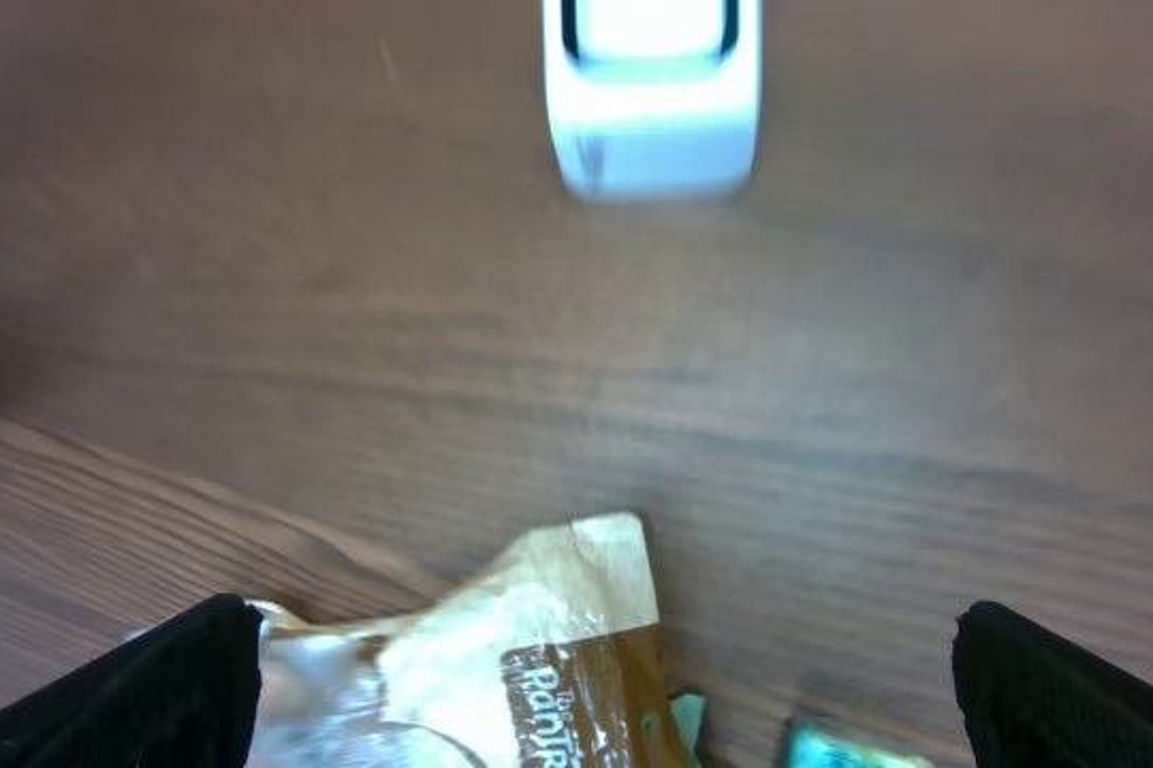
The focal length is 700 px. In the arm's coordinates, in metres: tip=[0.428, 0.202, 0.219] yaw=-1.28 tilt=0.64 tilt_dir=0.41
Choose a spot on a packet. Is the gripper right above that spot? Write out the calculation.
Packet: pixel (509, 679)
Where the gripper would land: (667, 558)
Gap right in the image ≈ -0.058 m
Gap up in the image ≈ -0.043 m
Image right, in the arm's axes = (cos(yaw), sin(yaw)) = (cos(-1.28), sin(-1.28)) = (0.287, -0.958)
Image up, in the arm's axes = (-sin(yaw), cos(yaw)) = (0.958, 0.287)
Move = gap right · image right + gap up · image up = -0.058 · (0.287, -0.958) + (-0.043) · (0.958, 0.287) = (-0.058, 0.043) m
New position = tip + move = (0.428, 0.202) + (-0.058, 0.043) = (0.370, 0.245) m
Distance to move = √((-0.058)² + 0.043²) = 0.072 m
Lined up (within 0.02 m)? 0.072 ≥ 0.02, so no
